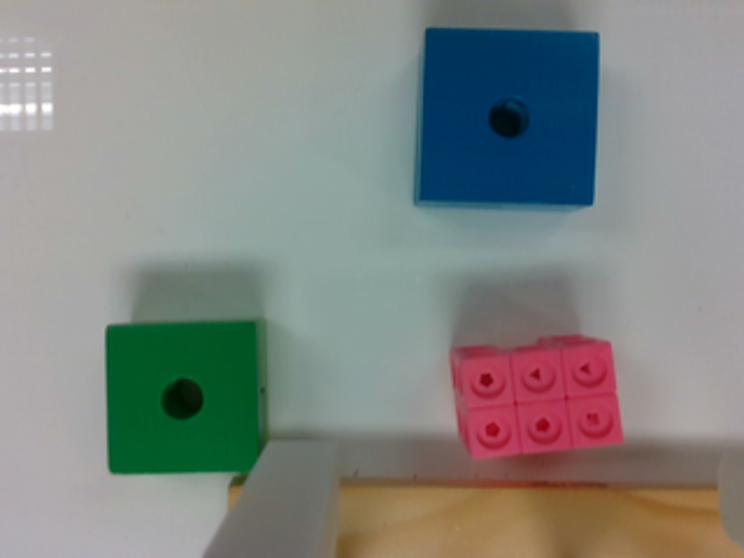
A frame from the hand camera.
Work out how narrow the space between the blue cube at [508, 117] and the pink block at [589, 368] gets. about 55 mm
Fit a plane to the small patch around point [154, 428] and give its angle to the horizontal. about 2°
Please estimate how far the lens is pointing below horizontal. about 90°
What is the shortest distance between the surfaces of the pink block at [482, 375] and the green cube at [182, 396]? about 77 mm
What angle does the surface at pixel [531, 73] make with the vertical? about 89°
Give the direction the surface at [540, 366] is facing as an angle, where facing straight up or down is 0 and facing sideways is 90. about 9°
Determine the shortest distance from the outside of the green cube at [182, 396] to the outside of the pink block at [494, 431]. about 79 mm
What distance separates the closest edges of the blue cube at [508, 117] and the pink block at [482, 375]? about 57 mm
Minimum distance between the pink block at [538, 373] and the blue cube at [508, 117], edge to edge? about 56 mm
